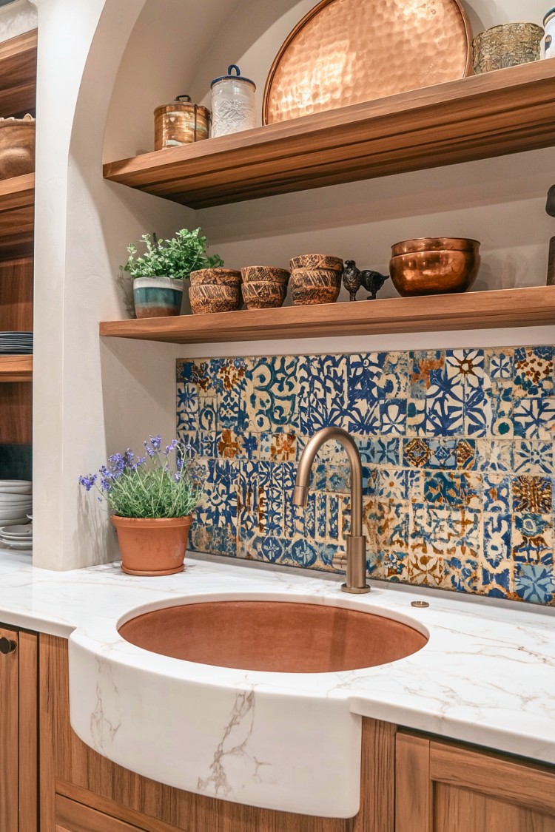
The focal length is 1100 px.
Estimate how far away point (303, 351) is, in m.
2.47
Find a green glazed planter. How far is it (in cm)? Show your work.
Position in the image: (157, 296)
Edge pixels: (133, 297), (182, 295)
Apparent size = √((182 − 133)² + (297 − 295)²) = 49 px
Real size ≈ 11.0 cm
Depth = focal length × real size ÷ apparent size = 1100 × 11.0 ÷ 49 = 246.9 cm
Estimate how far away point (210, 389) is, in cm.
264.1
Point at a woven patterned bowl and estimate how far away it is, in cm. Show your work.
Position in the image: (507, 46)
Edge pixels: (472, 58), (542, 35)
Apparent size = √((542 − 472)² + (58 − 35)²) = 74 px
Real size ≈ 13.6 cm
Depth = focal length × real size ÷ apparent size = 1100 × 13.6 ÷ 74 = 202.2 cm
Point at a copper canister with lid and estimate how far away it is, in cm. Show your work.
Position in the image: (180, 123)
Edge pixels: (154, 134), (209, 110)
Apparent size = √((209 − 154)² + (134 − 110)²) = 60 px
Real size ≈ 13.4 cm
Depth = focal length × real size ÷ apparent size = 1100 × 13.4 ÷ 60 = 245.7 cm
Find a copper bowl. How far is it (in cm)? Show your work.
Position in the image: (434, 272)
Edge pixels: (391, 275), (479, 267)
Apparent size = √((479 − 391)² + (275 − 267)²) = 88 px
Real size ≈ 16.6 cm
Depth = focal length × real size ÷ apparent size = 1100 × 16.6 ÷ 88 = 207.5 cm
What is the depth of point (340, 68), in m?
2.32
